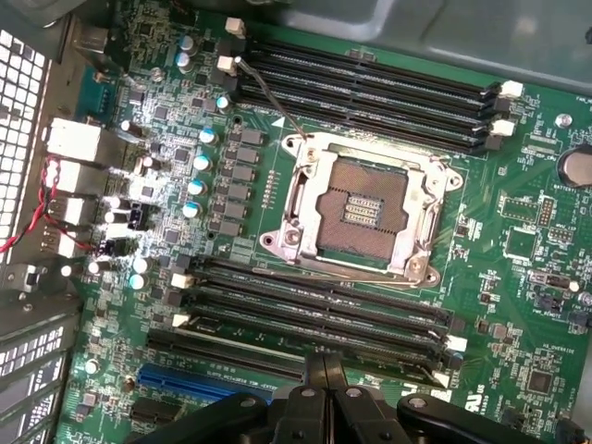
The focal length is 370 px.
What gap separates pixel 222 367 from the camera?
8.19 inches

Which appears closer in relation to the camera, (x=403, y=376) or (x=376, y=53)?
(x=403, y=376)

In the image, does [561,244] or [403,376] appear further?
[561,244]

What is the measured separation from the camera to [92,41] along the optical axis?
0.181 metres

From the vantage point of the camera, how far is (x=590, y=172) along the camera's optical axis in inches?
7.82

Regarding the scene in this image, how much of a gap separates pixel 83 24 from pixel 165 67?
0.042 m

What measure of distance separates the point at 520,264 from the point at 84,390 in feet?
0.856

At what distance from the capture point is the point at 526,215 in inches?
8.05

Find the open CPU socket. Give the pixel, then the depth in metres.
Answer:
[365,208], 0.205 metres

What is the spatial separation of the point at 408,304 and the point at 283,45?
0.524 feet

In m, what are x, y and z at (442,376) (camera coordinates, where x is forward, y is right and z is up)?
(0.189, 0.077, -0.079)

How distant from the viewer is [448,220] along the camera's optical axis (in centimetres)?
20.5

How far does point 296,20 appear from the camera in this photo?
0.662 ft

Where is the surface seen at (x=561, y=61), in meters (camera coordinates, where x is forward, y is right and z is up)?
(0.183, 0.135, 0.084)

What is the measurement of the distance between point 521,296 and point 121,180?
237mm

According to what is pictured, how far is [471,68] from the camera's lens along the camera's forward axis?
0.201 m

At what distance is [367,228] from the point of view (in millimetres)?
204
